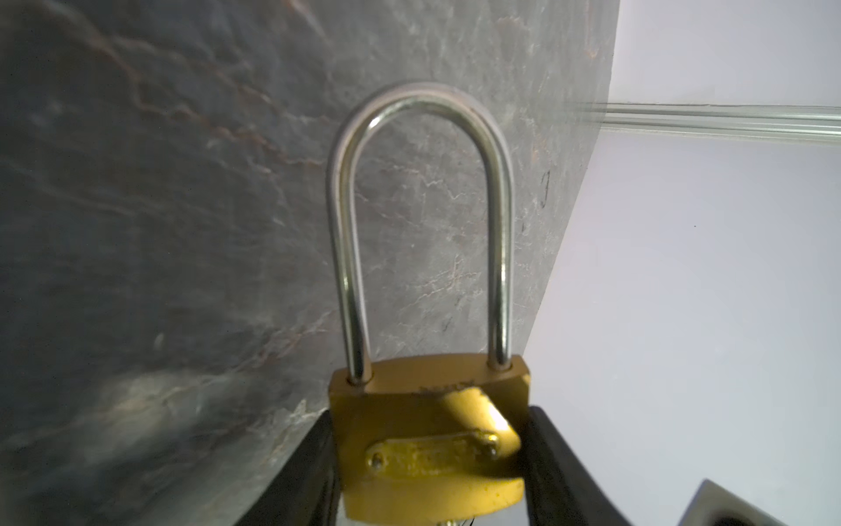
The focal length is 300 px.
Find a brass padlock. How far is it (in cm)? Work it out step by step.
Position in the image: (430, 417)
Edges: (340, 311), (510, 295)
Size in the image = sqrt((510 - 340)^2 + (311 - 295)^2) = 171 px
Real size ≈ 4.5 cm
Distance from the camera = focal length * real size / size in the image = 300 * 4.5 / 171 = 7.9 cm
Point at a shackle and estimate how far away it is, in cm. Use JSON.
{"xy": [465, 114], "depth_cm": 6.6}
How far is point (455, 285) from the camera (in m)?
0.194
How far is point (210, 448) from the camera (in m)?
0.084
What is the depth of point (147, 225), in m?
0.060
